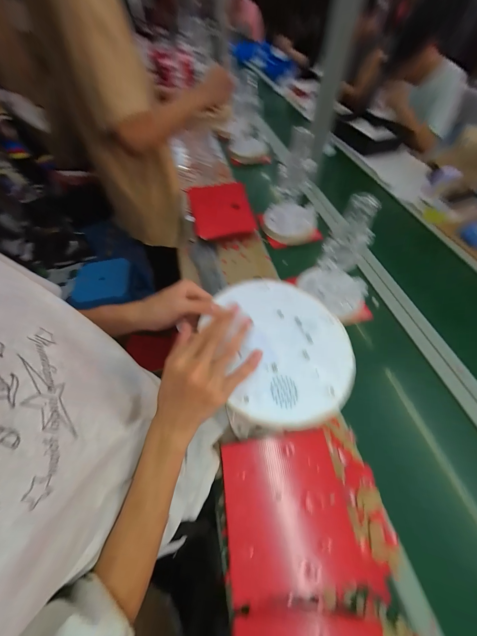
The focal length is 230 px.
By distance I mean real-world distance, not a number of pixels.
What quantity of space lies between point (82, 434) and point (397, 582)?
61.4 cm

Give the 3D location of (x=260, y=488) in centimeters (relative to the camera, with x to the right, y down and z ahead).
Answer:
(4.3, 33.8, 44.6)

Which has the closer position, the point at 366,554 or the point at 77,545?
the point at 77,545

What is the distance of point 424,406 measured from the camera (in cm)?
73.0

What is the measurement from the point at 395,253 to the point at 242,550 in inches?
45.32

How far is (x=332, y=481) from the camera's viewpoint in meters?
0.486

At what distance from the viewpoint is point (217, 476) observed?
51.4 cm

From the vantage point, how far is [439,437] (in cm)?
69.5

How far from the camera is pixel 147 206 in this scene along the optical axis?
853 millimetres

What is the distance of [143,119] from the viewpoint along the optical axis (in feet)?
1.898

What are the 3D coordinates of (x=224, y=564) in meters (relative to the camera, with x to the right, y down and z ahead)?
(-0.028, 0.479, 0.438)

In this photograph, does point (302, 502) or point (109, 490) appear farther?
point (302, 502)

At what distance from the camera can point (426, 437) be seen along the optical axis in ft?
2.370

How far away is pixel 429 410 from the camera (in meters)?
0.717

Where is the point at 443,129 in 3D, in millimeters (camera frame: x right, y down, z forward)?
(1238, -1138, 1360)

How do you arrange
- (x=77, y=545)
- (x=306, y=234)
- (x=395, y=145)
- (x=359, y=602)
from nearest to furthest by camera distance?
(x=77, y=545), (x=359, y=602), (x=306, y=234), (x=395, y=145)

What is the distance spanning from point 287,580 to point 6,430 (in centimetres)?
48.2

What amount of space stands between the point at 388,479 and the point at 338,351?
2.471ft

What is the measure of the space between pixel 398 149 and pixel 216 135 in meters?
1.077

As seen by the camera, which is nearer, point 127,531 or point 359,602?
point 127,531

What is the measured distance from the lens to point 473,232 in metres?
0.883

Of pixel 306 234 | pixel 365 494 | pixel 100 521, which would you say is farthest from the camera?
pixel 306 234

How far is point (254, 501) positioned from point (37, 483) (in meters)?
0.403
